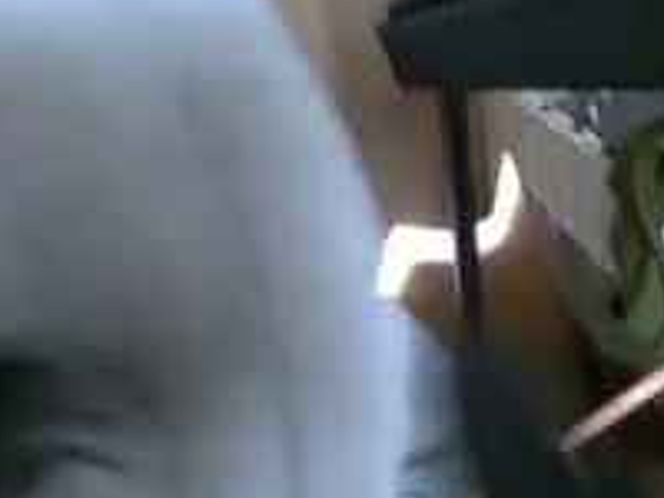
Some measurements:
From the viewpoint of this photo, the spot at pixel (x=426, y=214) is 1342 millimetres away.
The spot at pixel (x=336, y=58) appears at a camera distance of 1076 millimetres.
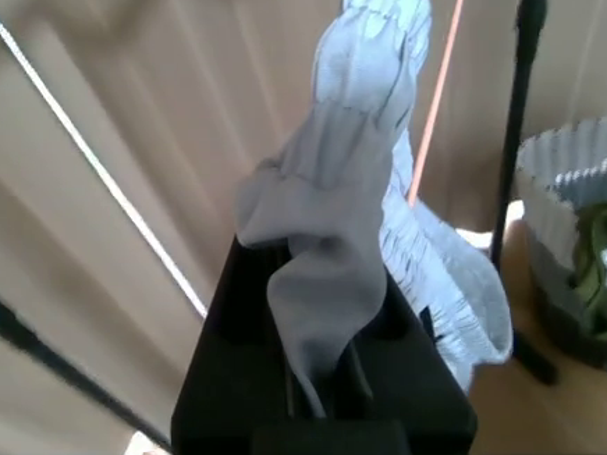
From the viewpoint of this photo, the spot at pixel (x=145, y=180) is 603 millimetres away.
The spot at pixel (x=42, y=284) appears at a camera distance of 660 millimetres.
